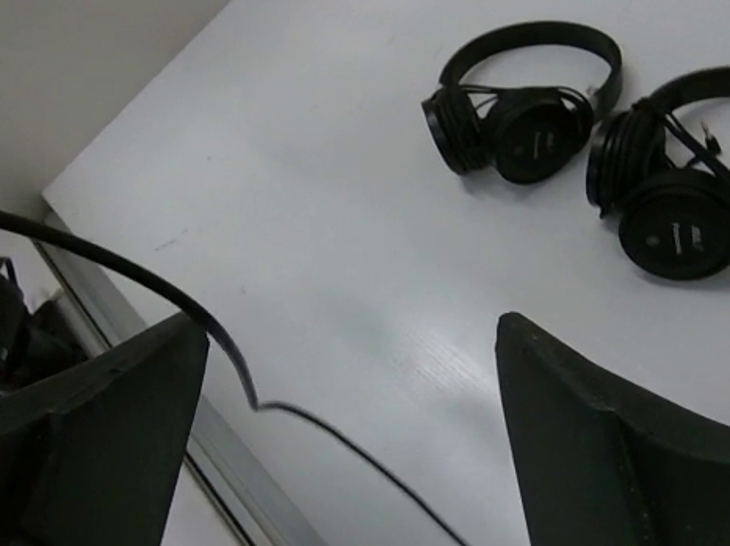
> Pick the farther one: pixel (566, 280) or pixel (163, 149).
pixel (163, 149)
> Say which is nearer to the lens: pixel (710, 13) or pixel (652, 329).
pixel (652, 329)
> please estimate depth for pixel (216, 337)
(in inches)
19.8
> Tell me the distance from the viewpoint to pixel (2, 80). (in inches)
27.4
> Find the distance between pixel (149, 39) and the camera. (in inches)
30.6
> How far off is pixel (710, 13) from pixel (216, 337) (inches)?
18.8
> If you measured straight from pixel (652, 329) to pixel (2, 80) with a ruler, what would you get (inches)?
28.4
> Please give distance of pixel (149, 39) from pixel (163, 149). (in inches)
7.0
